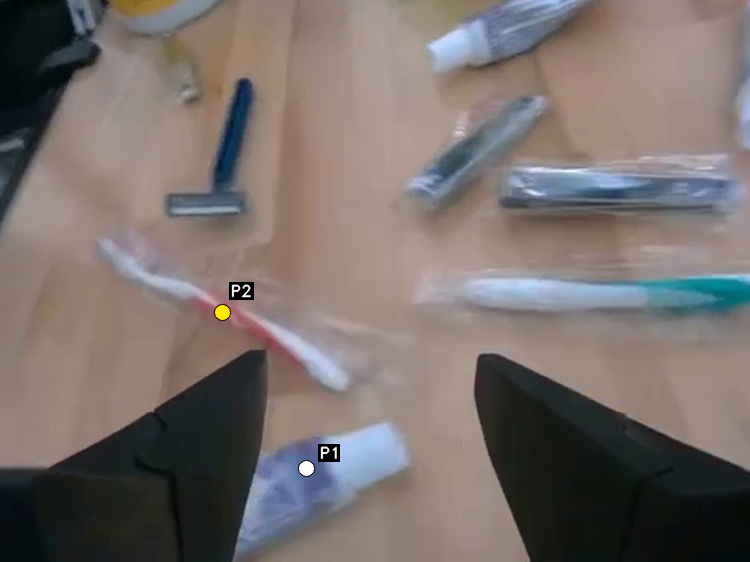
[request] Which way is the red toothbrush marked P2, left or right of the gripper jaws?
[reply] left
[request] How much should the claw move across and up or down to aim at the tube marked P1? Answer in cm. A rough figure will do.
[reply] left: 2, then down: 5
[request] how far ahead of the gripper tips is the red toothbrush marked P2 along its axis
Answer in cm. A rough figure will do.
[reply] 10
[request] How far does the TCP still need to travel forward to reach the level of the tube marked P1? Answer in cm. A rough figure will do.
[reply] 3
